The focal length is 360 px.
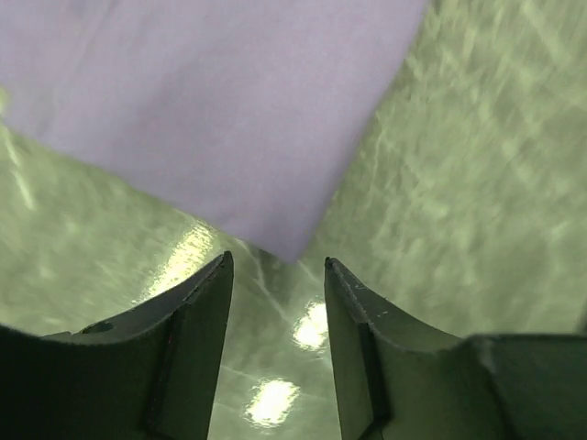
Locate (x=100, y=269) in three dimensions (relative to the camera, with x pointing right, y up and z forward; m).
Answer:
(-0.119, -0.029, 0.222)

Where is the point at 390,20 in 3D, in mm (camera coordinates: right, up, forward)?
(71, 146, 257)

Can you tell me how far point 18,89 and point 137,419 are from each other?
24.2cm

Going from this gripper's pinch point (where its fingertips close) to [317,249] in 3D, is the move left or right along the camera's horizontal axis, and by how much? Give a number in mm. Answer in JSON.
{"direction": "right", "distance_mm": 23}

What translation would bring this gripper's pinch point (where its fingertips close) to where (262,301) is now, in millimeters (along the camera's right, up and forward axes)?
(-13, -33, 84)

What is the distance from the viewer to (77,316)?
21.8 cm

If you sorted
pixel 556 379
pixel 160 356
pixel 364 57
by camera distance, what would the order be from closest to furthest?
pixel 556 379 < pixel 160 356 < pixel 364 57

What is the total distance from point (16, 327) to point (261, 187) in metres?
0.171

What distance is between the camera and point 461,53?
0.862ft

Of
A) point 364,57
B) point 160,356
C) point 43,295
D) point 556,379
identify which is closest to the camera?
point 556,379

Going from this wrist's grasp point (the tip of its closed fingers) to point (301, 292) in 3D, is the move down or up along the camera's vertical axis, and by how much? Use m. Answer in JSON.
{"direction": "down", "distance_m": 0.029}

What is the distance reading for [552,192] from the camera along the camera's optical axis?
10.43 inches

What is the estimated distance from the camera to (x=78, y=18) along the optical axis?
0.227m

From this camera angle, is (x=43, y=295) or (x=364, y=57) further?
(x=364, y=57)

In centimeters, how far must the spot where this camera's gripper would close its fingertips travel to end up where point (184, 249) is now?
10.1

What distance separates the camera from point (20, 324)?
0.214 metres

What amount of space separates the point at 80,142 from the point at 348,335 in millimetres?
215

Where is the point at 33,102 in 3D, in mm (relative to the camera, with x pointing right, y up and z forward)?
(-162, 75, 222)

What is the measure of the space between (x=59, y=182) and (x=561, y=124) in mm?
357

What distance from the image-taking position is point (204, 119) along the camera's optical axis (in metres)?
0.236

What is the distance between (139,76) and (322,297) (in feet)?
0.614

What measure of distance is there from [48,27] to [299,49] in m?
0.161

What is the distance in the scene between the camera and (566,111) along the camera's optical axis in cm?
27.1

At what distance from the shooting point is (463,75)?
0.858 ft

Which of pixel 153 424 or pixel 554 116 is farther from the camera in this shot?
pixel 554 116

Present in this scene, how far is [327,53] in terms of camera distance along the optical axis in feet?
0.818
